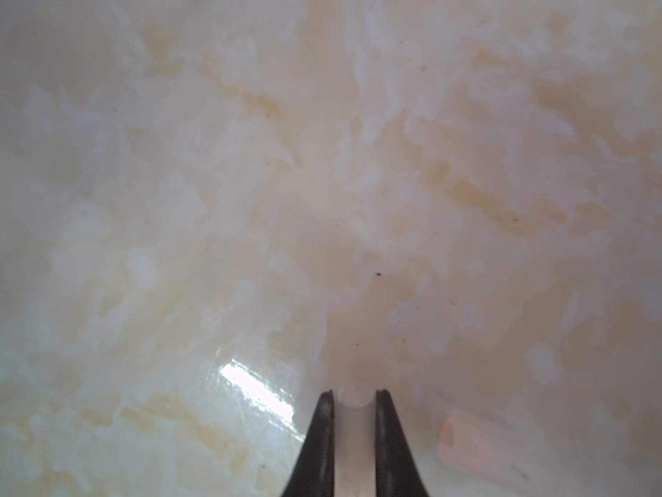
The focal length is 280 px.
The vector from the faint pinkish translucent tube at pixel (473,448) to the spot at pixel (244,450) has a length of 96 millimeters.
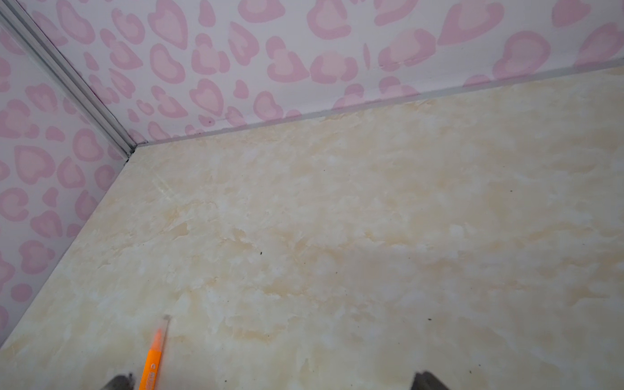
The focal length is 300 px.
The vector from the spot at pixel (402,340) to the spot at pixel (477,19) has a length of 384 millimeters.
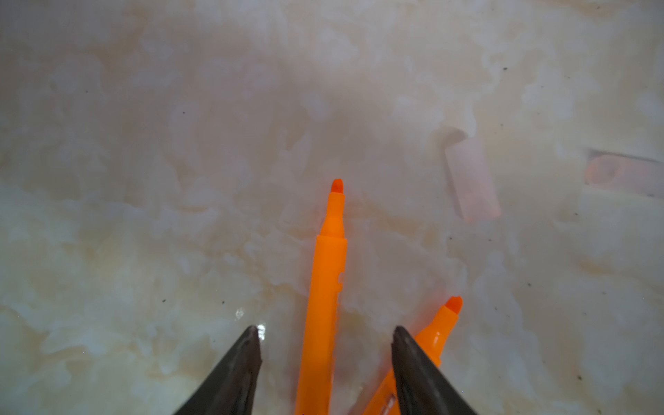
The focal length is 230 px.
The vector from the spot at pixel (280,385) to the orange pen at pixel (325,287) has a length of 52 millimeters.
